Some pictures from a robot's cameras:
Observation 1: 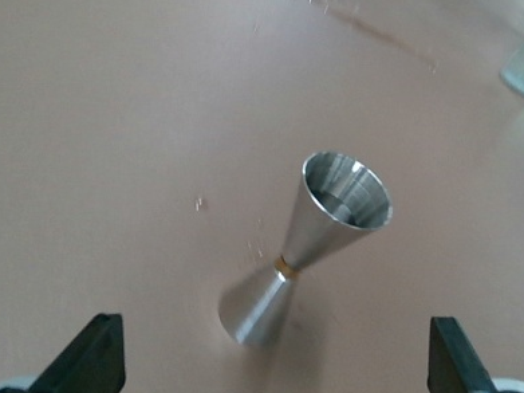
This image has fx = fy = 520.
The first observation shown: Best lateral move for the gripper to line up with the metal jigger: right.
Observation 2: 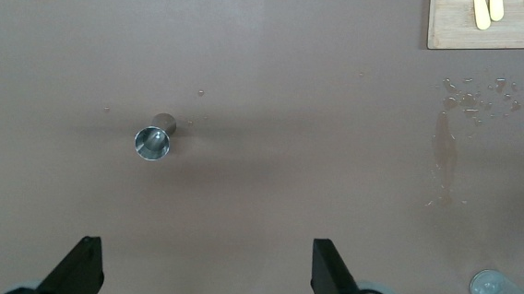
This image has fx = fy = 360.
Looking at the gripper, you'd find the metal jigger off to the left in this shot.
